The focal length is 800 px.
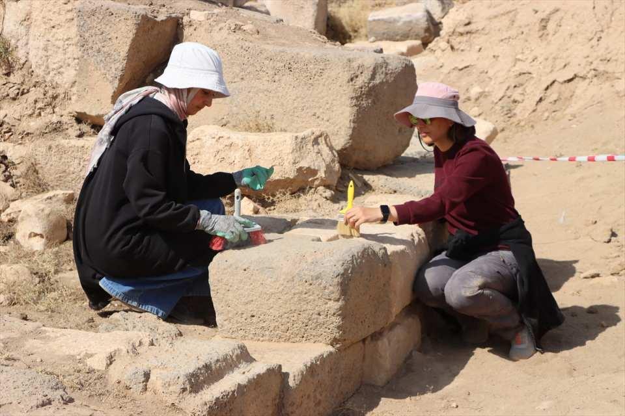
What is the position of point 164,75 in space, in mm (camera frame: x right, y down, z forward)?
(-684, -611, 3670)

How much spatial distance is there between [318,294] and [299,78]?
2.37m

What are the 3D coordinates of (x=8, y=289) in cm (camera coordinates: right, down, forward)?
(-155, 42, 405)

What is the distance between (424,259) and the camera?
4.38 m

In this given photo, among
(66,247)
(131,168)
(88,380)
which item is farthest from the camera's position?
(66,247)

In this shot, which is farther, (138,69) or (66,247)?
(138,69)

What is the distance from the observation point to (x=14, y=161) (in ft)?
17.6

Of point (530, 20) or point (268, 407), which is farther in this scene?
point (530, 20)

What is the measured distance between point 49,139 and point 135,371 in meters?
3.15

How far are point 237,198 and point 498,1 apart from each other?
8.67 meters

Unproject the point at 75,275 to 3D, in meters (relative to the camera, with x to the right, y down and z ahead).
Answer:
(-1.30, 0.37, 4.36)

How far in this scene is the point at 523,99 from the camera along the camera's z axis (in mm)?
10055

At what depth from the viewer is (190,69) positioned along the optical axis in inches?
143

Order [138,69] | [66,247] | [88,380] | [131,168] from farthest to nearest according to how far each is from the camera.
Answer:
[138,69], [66,247], [131,168], [88,380]

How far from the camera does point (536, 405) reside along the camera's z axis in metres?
3.64

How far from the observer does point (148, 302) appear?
12.4ft

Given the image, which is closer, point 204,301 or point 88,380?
point 88,380

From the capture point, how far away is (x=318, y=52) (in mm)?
5383

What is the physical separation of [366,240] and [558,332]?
1439mm

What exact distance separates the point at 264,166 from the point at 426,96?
134 cm

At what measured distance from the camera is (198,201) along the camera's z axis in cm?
407

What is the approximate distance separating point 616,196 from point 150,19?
3923mm

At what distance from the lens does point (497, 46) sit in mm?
10867
